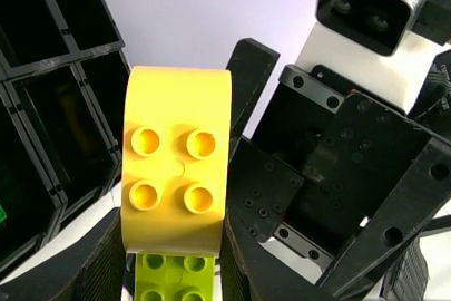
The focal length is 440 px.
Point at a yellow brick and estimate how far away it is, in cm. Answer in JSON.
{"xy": [177, 107], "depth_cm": 13.0}
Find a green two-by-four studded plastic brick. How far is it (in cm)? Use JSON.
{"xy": [173, 283], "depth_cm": 14.8}
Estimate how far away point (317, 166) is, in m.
0.216
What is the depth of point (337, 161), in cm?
21.0
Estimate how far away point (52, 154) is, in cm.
56.1
